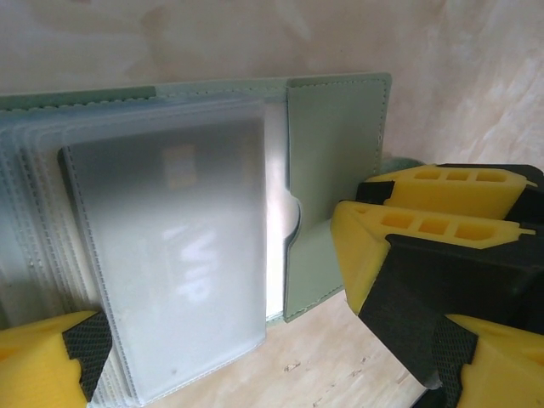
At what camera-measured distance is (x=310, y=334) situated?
18.2cm

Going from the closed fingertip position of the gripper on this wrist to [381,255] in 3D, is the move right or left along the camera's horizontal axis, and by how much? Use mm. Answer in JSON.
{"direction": "right", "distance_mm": 36}

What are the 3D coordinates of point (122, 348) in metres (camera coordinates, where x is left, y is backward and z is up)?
(0.044, -0.102, -0.043)

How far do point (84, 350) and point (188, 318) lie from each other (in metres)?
0.035

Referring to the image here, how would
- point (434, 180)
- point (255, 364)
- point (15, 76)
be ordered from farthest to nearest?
point (255, 364)
point (434, 180)
point (15, 76)

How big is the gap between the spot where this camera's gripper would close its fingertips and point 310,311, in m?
0.086

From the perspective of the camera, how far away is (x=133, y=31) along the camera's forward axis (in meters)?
0.084

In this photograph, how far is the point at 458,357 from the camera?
8.2 centimetres

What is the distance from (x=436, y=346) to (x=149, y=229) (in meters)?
0.088

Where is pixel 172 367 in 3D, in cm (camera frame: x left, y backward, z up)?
(3.3, -11.5, -5.6)

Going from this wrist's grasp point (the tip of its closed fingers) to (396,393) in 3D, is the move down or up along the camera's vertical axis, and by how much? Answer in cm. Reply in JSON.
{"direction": "down", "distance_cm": 13.6}

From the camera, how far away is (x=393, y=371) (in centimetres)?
27.8

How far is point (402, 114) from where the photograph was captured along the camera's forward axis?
0.538ft

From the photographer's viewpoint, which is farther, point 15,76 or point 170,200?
point 170,200

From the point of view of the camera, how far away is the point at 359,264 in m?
0.116

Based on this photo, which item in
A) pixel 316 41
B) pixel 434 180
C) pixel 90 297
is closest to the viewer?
pixel 90 297

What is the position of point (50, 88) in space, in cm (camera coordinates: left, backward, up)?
(5.1, -7.8, 2.8)

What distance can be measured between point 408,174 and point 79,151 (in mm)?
131

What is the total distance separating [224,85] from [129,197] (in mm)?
45

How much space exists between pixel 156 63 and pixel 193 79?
11 millimetres

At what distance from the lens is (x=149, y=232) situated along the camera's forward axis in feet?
0.319

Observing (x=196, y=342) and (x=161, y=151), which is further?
(x=196, y=342)

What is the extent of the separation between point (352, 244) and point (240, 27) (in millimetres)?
82

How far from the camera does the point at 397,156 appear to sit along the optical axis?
0.174 meters

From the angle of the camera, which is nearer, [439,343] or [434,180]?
[439,343]

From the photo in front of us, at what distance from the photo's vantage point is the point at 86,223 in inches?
3.42

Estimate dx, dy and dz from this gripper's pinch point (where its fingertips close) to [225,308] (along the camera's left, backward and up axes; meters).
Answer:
(0.016, -0.030, -0.004)
